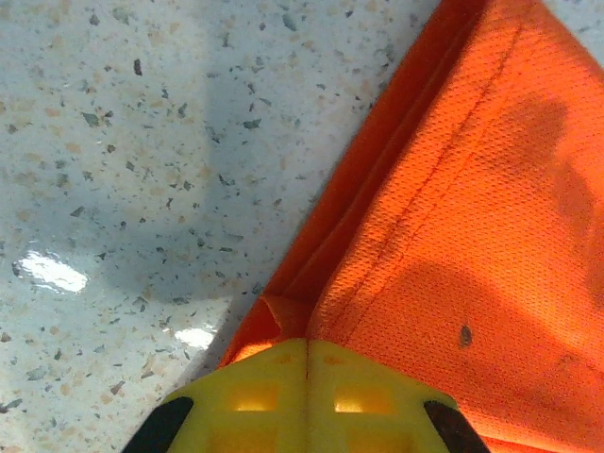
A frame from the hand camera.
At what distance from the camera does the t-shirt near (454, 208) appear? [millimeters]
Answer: 109 millimeters
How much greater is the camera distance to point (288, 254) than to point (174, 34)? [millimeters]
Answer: 21 millimeters
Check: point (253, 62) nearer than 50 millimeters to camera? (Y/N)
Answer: N
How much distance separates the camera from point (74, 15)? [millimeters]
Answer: 77 millimeters
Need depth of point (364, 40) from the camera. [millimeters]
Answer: 95 millimeters
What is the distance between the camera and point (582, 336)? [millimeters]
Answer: 143 millimeters
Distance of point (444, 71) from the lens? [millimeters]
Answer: 100 millimeters
